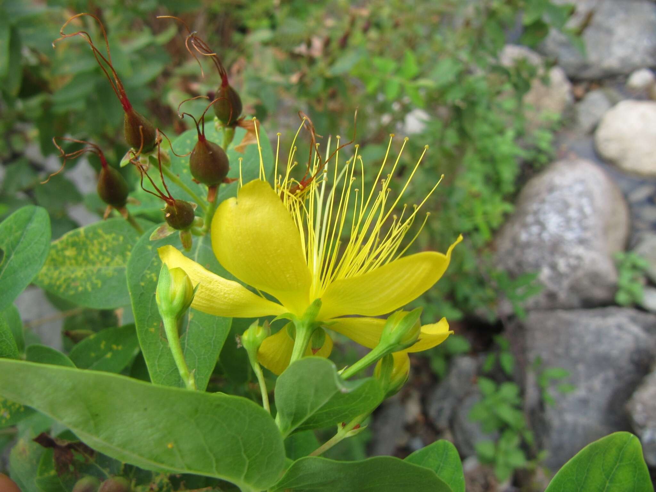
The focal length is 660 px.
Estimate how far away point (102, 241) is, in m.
0.164
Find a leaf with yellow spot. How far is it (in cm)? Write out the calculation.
Position in the image: (90, 265)
Endpoints: (51, 292), (147, 223)
Size in pixels = √((147 − 51)² + (292 − 223)²) = 118 px
True size ≈ 2.9 cm
Distance = focal length × true size ÷ size in pixels = 660 × 2.9 ÷ 118 = 16.2 cm
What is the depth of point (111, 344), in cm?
16.2
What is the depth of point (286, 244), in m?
0.114
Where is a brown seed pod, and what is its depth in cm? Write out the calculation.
Position in the image: (209, 162)
Endpoints: (199, 138), (216, 185)
Size in pixels = √((216 − 199)² + (185 − 138)²) = 50 px
True size ≈ 1.0 cm
Distance = focal length × true size ÷ size in pixels = 660 × 1.0 ÷ 50 = 13.2 cm
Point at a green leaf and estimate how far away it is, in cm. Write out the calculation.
Position in the image: (193, 325)
Endpoints: (152, 228), (199, 388)
Size in pixels = √((199 − 152)² + (388 − 228)²) = 167 px
True size ≈ 3.4 cm
Distance = focal length × true size ÷ size in pixels = 660 × 3.4 ÷ 167 = 13.4 cm
